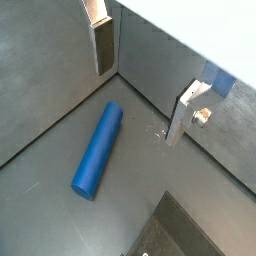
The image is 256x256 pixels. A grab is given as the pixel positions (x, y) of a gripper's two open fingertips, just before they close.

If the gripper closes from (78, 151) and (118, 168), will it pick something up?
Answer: Yes

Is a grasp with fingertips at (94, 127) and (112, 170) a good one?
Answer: Yes

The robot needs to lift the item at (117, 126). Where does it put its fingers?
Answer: [[84, 142], [120, 158]]

